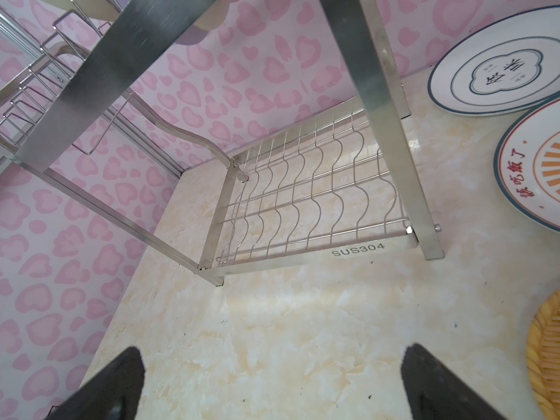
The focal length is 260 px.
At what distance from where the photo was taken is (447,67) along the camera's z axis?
46.4cm

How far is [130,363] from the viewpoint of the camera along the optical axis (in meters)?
0.088

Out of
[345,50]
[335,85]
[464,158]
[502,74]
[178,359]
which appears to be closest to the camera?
[345,50]

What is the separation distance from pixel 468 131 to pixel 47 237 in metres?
0.957

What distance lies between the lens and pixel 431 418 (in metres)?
0.079

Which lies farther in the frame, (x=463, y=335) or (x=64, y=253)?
(x=64, y=253)

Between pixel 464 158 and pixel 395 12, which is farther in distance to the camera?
pixel 395 12

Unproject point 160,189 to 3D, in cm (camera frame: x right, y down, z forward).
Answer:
(-44.6, -7.0, 95.6)

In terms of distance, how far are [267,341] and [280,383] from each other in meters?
0.057

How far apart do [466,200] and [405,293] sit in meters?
0.139

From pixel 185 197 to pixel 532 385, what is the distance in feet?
2.700

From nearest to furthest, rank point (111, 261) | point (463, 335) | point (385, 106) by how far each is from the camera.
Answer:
point (385, 106)
point (463, 335)
point (111, 261)

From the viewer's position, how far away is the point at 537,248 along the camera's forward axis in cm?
28.3

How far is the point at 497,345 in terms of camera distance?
0.260 meters

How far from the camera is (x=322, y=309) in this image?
378 millimetres

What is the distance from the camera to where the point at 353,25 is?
15.6 cm

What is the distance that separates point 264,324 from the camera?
417 mm

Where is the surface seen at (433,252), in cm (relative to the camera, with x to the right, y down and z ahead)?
(18.3, 4.7, 32.0)

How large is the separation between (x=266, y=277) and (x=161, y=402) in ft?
0.900

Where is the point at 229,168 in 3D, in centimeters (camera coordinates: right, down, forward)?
(-12.0, -9.3, 62.3)

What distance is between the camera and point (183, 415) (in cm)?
41.3

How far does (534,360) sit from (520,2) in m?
0.515

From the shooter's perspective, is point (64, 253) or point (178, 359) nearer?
point (178, 359)
